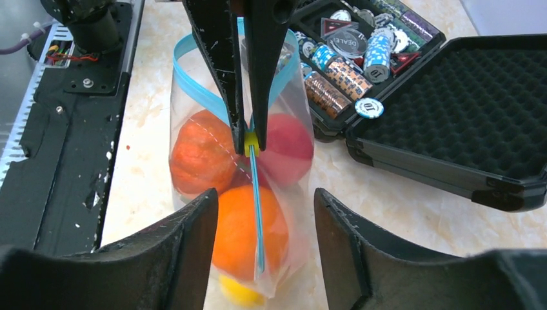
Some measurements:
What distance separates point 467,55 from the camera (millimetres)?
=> 478 mm
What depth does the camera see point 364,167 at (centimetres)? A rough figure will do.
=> 43 cm
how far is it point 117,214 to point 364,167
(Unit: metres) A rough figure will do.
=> 0.35 m
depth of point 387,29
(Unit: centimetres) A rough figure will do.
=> 46 cm
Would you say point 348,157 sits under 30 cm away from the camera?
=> no
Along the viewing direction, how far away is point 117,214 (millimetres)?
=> 346 mm
